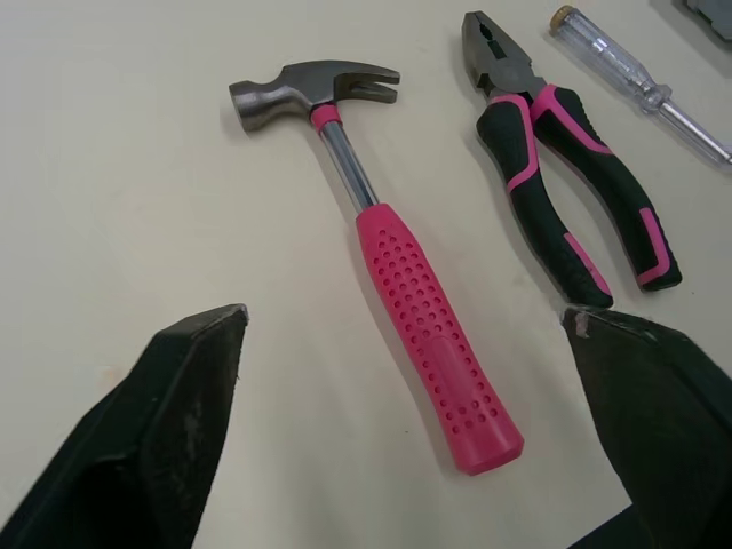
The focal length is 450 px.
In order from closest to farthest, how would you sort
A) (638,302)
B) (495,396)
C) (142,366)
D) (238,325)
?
1. (142,366)
2. (238,325)
3. (495,396)
4. (638,302)

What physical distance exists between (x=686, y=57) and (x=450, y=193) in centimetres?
15.0

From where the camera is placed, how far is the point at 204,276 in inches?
6.75

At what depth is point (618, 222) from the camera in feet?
0.606

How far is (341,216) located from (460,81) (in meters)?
0.091

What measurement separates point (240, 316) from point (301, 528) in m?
0.089

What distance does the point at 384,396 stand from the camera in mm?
162

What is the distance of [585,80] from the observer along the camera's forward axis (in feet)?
0.707

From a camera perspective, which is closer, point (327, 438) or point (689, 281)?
point (327, 438)

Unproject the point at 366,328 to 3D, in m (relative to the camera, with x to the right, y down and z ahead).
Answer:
(0.000, 0.020, 0.169)

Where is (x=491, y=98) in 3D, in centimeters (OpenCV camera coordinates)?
(5.6, -7.9, 20.1)

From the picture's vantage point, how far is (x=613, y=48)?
219mm

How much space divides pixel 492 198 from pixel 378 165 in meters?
0.051

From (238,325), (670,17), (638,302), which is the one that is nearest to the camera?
(238,325)

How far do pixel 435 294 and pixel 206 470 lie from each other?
10.4 cm

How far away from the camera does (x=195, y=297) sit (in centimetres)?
16.8

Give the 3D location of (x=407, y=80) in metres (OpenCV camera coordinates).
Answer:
(0.019, -0.091, 0.210)

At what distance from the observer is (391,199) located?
0.191 meters

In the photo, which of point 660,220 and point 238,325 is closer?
point 238,325

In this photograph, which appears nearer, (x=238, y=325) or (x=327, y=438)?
(x=238, y=325)

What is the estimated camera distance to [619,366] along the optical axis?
80 millimetres

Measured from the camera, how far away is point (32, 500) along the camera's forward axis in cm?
5.3

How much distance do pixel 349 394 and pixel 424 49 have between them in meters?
0.165
